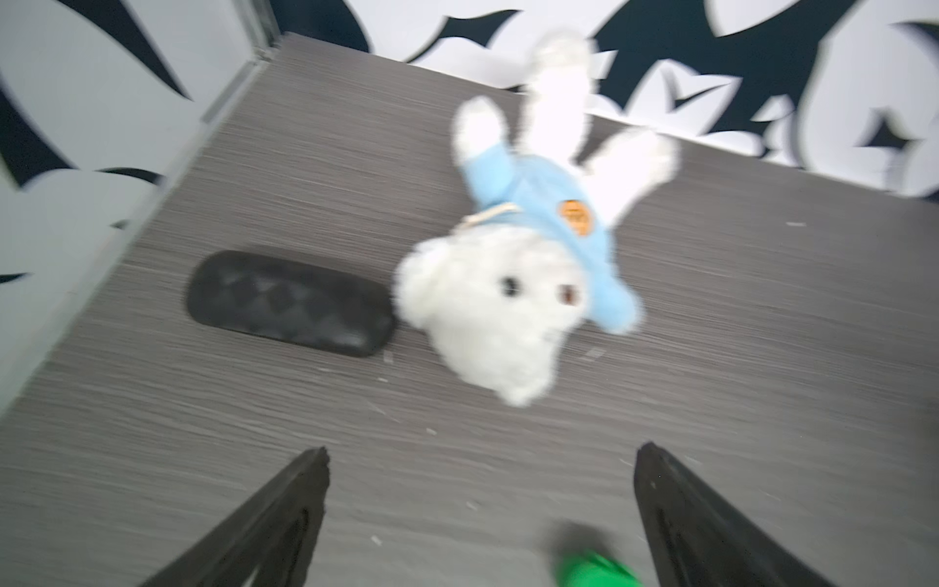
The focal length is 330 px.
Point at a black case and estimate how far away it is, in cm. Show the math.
Position in the image: (290, 304)
Edge pixels: (284, 341), (301, 263)
Size in pixels = √((301 − 284)² + (341 − 263)²) = 80 px
True size ≈ 6.1 cm
Depth = focal length × true size / size in pixels = 330 × 6.1 / 80 = 25.2 cm
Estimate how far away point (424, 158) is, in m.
0.384
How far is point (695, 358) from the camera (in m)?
0.331
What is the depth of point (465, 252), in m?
0.219
